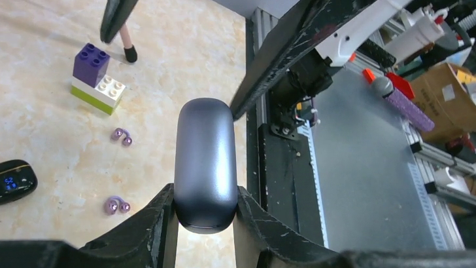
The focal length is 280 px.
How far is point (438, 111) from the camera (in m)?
2.629
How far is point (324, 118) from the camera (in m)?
0.666
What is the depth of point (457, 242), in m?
0.684
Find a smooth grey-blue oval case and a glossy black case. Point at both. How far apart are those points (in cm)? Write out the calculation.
Smooth grey-blue oval case: at (204, 188), depth ≈ 11.1 cm
Glossy black case: at (6, 181), depth ≈ 30.1 cm
Gap across the image ≈ 21.4 cm
Depth gap = 30.1 - 11.1 = 19.0 cm
Straight-line distance = sqrt(gap across the image^2 + depth gap^2) = sqrt(21.4^2 + 19.0^2) = 28.6 cm
